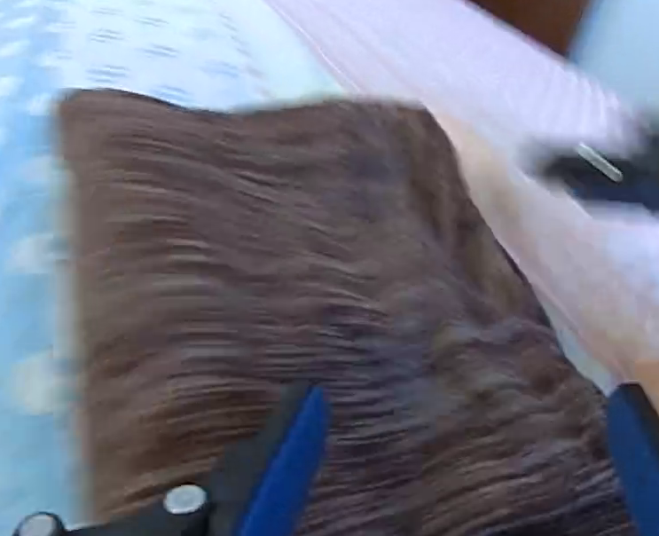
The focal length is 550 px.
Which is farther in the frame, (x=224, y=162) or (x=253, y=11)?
(x=253, y=11)

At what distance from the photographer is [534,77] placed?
0.531m

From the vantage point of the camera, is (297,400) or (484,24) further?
(484,24)

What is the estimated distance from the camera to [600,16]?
1.979 meters

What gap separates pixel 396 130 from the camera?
28.1cm

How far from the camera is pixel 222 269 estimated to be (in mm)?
185

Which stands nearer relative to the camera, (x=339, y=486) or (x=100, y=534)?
(x=100, y=534)

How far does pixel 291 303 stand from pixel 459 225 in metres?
0.107

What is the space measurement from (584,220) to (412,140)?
131 mm

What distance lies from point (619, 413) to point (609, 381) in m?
0.143

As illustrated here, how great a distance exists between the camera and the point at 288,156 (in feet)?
0.822

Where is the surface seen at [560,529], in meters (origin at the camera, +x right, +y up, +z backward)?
(0.070, -0.085, -0.148)

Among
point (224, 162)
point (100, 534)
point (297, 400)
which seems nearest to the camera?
point (100, 534)

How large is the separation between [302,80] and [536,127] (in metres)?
0.198

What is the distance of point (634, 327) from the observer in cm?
25.0

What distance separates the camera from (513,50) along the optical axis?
0.607 meters

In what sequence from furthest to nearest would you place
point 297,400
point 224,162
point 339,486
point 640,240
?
point 640,240
point 224,162
point 339,486
point 297,400

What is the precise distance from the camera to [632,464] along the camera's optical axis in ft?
0.281

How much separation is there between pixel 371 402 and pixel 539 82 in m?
0.480

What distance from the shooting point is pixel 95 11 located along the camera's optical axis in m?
0.446

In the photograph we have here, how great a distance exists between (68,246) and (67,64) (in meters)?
0.207

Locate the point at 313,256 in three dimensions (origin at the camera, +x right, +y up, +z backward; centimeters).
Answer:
(-0.6, 0.4, -20.3)

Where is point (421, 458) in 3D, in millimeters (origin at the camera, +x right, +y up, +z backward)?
(26, -57, -153)
